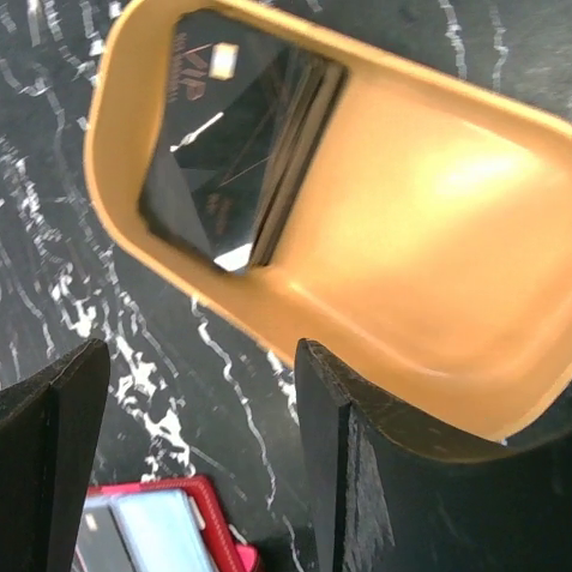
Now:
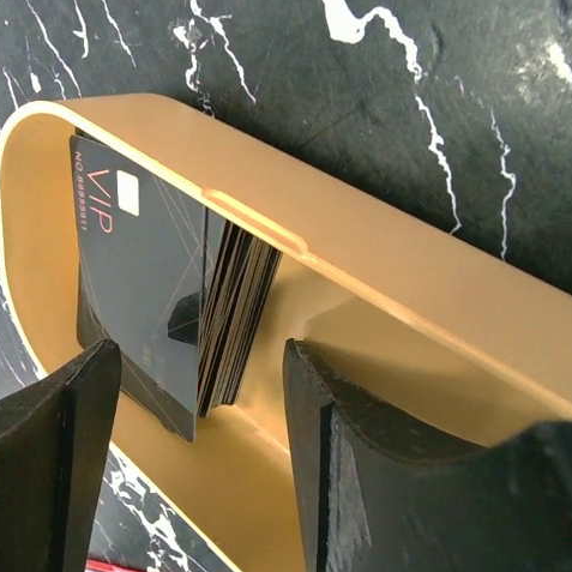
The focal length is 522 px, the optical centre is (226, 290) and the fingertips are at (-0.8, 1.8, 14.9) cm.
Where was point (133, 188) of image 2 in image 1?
[231, 56]
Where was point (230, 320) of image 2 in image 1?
[285, 174]
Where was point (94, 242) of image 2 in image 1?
[177, 112]
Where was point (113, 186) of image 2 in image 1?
[209, 58]
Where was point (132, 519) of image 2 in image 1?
[134, 426]
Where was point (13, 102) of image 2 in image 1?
[86, 28]
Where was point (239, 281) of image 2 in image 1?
[297, 139]
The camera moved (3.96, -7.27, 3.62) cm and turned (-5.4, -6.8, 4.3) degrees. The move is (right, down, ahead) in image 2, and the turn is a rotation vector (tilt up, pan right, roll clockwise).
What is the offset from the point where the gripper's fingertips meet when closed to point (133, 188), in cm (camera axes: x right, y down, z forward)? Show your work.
Same point in image 1: (231, 56)
Lens distortion: small
Without the rotation = (231, 56) rotated by (5.4, 6.8, -4.3) degrees = (275, -10)
Shift in y = -10 - 188 = -198 px
Pixels from centre = -10 - 290 = -300 px
Depth = (focal length * move down - pixels from centre * move ahead) / shift = (522 * (-7.27) - (-300) * 3.62) / (-198) = (-3794.94 - (-1086)) / (-198) = -2708.94 / (-198) = 13.7 cm
Right of the camera = (x - centre x) * depth / focal length = (133 - 226) * 13.7 / 522 = -2.4 cm
Down from the camera = (y - centre y) * depth / focal length = (188 - 290) * 13.7 / 522 = -2.7 cm
Offset = (right, down, depth) - fingertips = (-2.4, -2.7, 13.7) - (-0.8, 1.8, 14.9) = (-1.6, -4.5, -1.2) cm
Between the fingers? no
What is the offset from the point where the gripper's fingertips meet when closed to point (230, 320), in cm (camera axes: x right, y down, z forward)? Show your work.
Same point in image 1: (285, 174)
Lens distortion: small
Without the rotation = (285, 174) rotated by (5.4, 6.8, -4.3) degrees = (340, 111)
Shift in y = 111 - 320 = -209 px
Pixels from centre = 111 - 290 = -179 px
Depth = (focal length * move down - pixels from centre * move ahead) / shift = (522 * (-7.27) - (-179) * 3.62) / (-209) = (-3794.94 - (-647.98)) / (-209) = -3146.96 / (-209) = 15.1 cm
Right of the camera = (x - centre x) * depth / focal length = (230 - 226) * 15.1 / 522 = 0.1 cm
Down from the camera = (y - centre y) * depth / focal length = (320 - 290) * 15.1 / 522 = 0.9 cm
Offset = (right, down, depth) - fingertips = (0.1, 0.9, 15.1) - (-0.8, 1.8, 14.9) = (0.9, -0.9, 0.2) cm
Between the fingers? maybe
